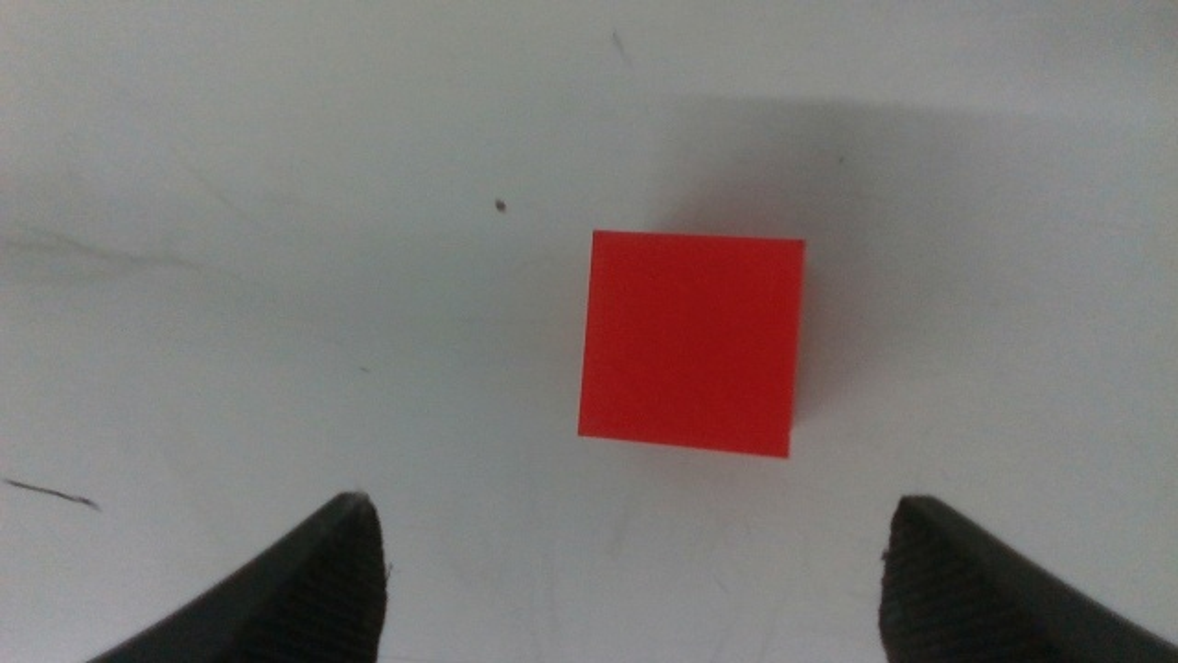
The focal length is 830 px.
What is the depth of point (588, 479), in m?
0.252
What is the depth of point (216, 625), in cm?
7.9
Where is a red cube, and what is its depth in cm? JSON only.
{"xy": [692, 293], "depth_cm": 19.8}
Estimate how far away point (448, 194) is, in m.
0.258
